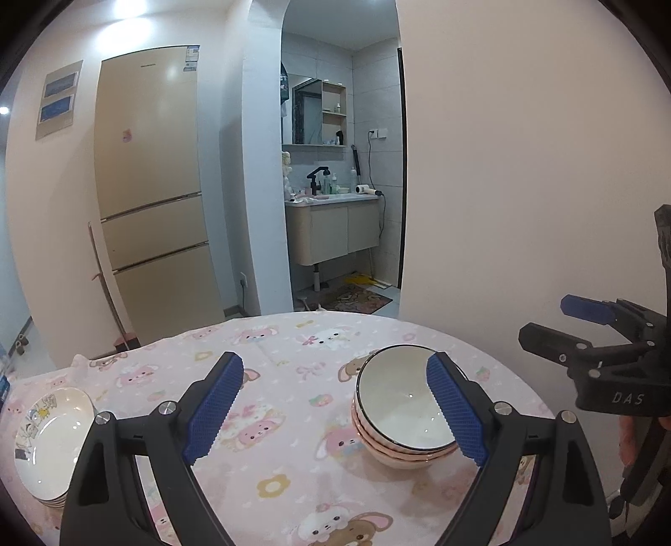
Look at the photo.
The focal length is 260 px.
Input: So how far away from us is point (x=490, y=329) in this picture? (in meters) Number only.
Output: 0.480
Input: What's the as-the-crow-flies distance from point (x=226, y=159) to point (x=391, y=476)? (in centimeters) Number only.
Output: 169.3
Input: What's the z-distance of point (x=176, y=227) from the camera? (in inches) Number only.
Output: 40.2
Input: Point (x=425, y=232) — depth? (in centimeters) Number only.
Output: 55.1
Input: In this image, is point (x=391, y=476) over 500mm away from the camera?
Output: no
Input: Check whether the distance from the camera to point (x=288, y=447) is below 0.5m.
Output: yes
